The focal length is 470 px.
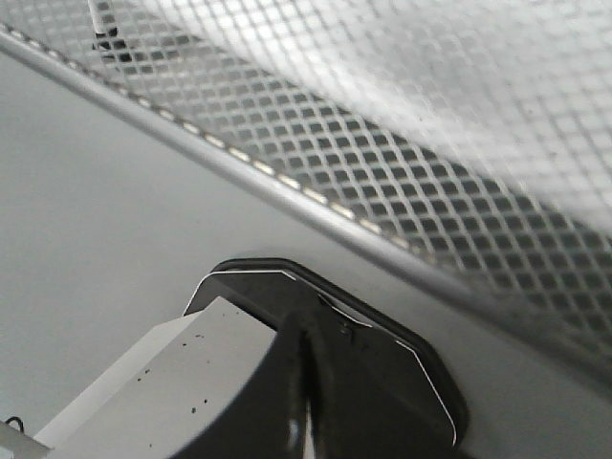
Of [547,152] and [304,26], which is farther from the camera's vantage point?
[304,26]

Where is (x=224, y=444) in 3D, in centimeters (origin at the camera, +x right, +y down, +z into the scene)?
(-1.1, 3.0, 6.3)

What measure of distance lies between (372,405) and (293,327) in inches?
1.31

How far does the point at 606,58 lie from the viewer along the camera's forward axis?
166 mm

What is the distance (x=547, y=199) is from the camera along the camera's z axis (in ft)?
0.57

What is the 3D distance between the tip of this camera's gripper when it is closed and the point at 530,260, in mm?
126

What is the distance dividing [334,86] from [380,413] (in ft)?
0.49

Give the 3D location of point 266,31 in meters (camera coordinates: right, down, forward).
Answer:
(-0.016, -0.080, 0.201)

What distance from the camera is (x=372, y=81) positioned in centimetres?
18.8

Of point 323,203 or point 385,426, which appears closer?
point 385,426

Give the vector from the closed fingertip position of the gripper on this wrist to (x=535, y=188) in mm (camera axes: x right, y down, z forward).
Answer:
(82, -43, 57)

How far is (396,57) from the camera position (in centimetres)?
18.5

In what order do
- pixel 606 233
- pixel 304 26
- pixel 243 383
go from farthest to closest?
pixel 243 383, pixel 304 26, pixel 606 233

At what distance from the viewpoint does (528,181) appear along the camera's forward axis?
0.17 metres

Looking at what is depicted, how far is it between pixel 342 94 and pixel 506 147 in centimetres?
6.6

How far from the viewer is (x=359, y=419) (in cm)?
6.9

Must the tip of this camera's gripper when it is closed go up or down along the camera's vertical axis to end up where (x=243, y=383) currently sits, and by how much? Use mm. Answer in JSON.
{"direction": "down", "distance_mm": 91}

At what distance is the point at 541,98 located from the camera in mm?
171

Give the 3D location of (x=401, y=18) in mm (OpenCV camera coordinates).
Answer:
(38, -78, 185)

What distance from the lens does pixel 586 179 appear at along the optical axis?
0.17 m

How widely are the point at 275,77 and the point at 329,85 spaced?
0.04 meters

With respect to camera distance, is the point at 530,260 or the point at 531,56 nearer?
the point at 531,56

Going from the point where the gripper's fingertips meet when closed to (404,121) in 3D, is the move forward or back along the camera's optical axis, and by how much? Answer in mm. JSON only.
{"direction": "forward", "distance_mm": 68}

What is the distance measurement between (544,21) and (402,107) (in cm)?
5.7

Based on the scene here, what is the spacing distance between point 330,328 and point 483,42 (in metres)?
0.13

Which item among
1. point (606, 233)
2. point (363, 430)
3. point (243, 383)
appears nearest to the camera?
point (363, 430)

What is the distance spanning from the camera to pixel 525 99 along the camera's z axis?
0.17m
